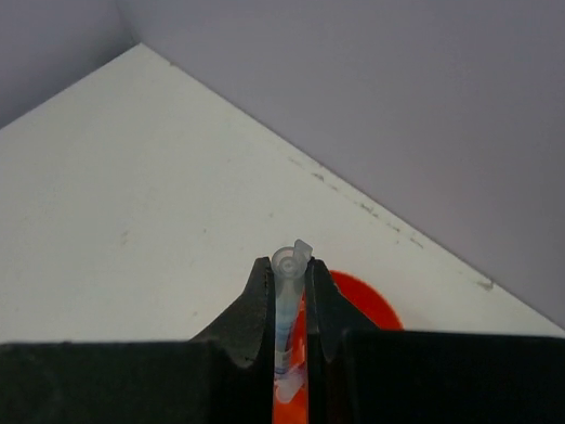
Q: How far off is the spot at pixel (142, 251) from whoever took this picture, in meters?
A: 0.505 m, roughly.
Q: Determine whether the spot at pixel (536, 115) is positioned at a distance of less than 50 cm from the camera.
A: Yes
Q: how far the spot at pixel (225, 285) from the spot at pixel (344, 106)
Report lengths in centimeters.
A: It comes to 23.1 cm.
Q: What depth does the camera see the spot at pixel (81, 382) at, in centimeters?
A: The depth is 3.3 cm.
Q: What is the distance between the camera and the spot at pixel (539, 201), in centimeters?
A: Around 33.7 cm.
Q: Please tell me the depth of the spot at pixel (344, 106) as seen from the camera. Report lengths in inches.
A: Maybe 17.3 in.
